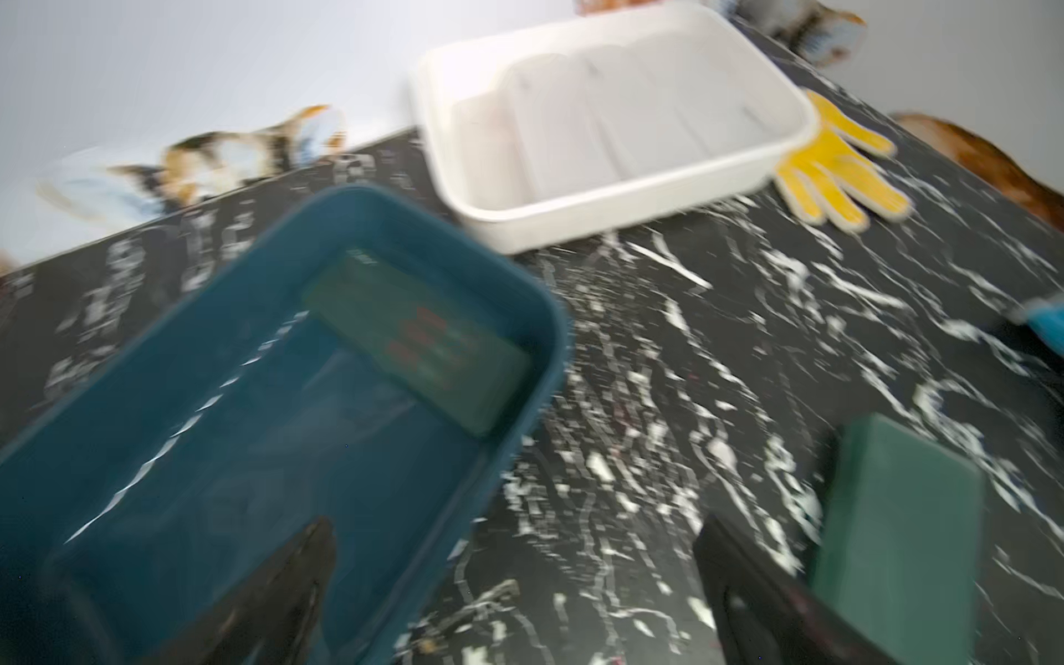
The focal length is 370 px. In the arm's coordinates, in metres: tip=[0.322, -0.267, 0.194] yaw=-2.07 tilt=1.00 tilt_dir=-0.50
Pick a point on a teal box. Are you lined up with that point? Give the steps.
Teal box: pixel (173, 356)
Where the gripper would land, going straight down: (520, 548)
Gap right in the picture ≈ -0.253 m
Gap up in the picture ≈ 0.114 m
Picture right, in the arm's axes = (cos(yaw), sin(yaw)) = (cos(-2.07), sin(-2.07)) = (-0.479, -0.878)
Picture up, in the arm's axes = (-sin(yaw), cos(yaw)) = (0.878, -0.479)
Move = gap right × picture right + gap up × picture up = -0.253 × (-0.479, -0.878) + 0.114 × (0.878, -0.479) = (0.221, 0.168) m
Goal = tip + move = (0.322, -0.267) + (0.221, 0.168) = (0.543, -0.099) m
Length of the move = √(0.221² + 0.168²) = 0.278 m
Lined up (within 0.02 m)? 0.278 ≥ 0.02, so no
